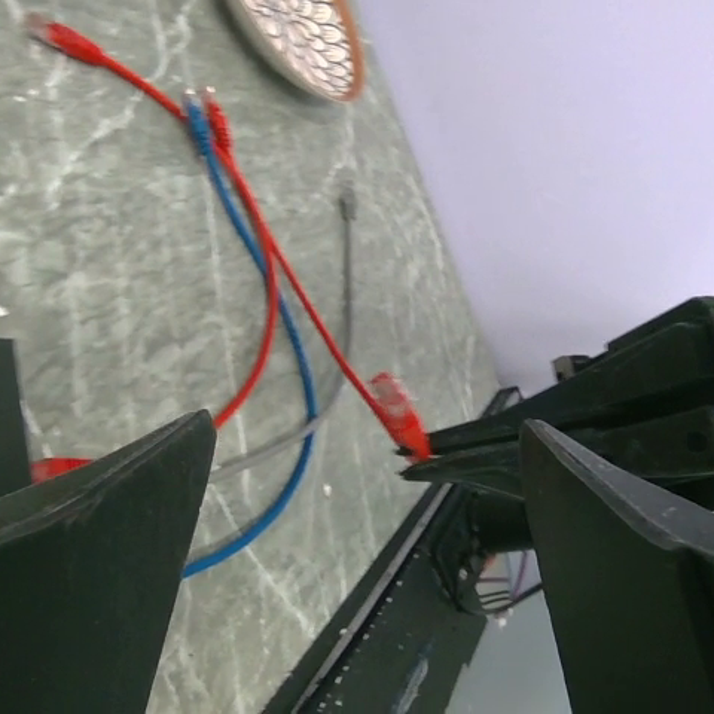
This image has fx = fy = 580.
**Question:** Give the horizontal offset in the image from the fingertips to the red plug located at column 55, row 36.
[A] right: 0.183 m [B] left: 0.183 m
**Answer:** B

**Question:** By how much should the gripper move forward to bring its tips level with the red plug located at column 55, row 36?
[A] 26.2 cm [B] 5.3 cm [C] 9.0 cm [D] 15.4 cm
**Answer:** A

